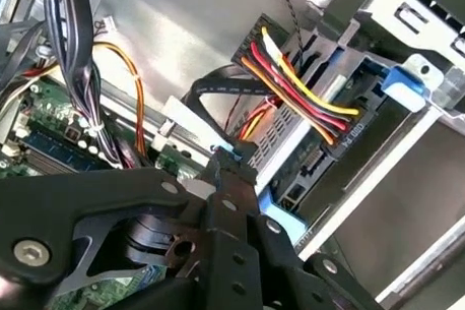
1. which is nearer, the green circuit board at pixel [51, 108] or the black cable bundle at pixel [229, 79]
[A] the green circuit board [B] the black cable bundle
B
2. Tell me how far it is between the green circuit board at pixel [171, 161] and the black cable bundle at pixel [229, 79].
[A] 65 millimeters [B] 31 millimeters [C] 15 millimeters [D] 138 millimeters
D
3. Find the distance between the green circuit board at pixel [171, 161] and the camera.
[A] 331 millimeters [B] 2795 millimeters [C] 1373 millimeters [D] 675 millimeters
A
